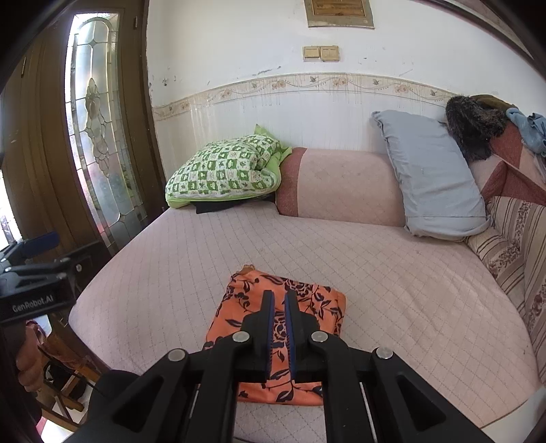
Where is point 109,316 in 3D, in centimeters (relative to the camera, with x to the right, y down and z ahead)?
(-45.1, 20.7, 39.9)

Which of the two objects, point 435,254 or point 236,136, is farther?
point 236,136

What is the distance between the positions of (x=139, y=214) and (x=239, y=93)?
92.6cm

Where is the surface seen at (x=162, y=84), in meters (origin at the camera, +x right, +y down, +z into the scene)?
(-0.759, -1.024, 0.943)

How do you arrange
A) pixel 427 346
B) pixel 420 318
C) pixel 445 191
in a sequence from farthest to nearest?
pixel 445 191 > pixel 420 318 > pixel 427 346

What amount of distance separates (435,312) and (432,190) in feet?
1.308

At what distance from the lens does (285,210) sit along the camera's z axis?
0.843m

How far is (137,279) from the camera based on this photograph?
529 millimetres

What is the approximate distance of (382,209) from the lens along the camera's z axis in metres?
0.715

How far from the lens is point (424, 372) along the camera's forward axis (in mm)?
262

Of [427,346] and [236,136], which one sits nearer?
[427,346]

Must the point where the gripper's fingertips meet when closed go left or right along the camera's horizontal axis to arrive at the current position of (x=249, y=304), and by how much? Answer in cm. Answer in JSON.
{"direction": "left", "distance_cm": 5.5}

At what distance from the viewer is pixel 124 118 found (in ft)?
2.684

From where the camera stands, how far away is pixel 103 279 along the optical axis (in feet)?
1.717

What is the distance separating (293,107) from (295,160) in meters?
0.325

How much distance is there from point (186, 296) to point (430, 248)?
75.7 cm

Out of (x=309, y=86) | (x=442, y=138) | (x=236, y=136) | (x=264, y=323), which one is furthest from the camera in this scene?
(x=236, y=136)

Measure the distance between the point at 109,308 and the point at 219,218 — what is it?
20.75 inches

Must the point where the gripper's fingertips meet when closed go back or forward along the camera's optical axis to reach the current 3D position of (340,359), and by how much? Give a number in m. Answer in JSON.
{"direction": "back", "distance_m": 0.068}

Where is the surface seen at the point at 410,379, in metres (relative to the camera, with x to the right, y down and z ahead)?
(0.043, 0.045, 0.045)

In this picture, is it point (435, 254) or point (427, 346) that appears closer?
point (427, 346)

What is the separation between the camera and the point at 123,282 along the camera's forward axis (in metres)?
0.515

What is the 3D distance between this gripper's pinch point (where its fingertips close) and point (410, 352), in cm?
37.1

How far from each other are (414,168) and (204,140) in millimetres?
1122

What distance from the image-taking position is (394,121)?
25.98 inches

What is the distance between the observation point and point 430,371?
259mm

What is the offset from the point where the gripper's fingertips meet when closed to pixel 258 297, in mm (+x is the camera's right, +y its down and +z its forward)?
(-39, 85, 293)
